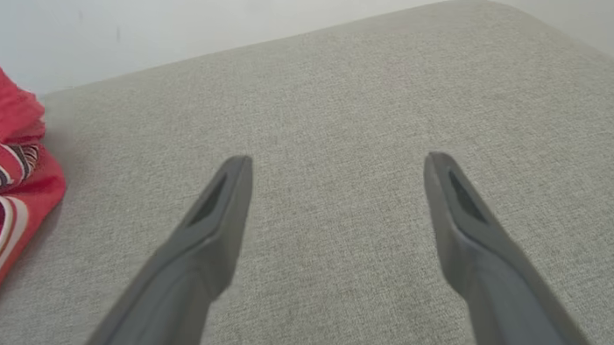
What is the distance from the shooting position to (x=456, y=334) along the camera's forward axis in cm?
17.6

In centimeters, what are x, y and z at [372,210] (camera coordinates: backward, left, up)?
(-23.2, -3.6, -2.0)

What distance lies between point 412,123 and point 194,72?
0.779 feet

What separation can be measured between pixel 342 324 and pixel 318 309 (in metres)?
0.013

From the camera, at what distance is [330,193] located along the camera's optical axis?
0.808 feet

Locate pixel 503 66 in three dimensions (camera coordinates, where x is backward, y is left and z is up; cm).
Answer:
(-32.7, -15.8, 8.6)

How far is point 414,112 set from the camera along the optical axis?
293 millimetres

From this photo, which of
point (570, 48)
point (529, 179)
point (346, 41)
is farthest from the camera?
point (346, 41)

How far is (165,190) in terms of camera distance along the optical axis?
0.905ft

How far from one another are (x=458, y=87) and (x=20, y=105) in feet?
0.952

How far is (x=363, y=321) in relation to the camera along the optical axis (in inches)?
7.43

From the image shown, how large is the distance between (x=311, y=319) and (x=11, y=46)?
2.006ft

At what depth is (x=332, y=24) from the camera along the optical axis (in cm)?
63.0

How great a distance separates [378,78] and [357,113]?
55 mm

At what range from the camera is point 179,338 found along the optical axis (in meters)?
0.073

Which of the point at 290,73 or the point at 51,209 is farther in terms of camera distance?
the point at 290,73

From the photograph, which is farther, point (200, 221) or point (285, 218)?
point (285, 218)

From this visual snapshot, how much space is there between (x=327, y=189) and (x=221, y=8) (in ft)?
1.468

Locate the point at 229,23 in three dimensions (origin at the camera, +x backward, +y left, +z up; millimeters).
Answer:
(-616, 110, 214)

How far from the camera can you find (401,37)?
1.320 feet

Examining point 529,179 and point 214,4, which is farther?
point 214,4

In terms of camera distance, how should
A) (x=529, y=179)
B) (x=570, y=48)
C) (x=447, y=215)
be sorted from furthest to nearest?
(x=570, y=48)
(x=529, y=179)
(x=447, y=215)

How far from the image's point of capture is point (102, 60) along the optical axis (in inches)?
24.62
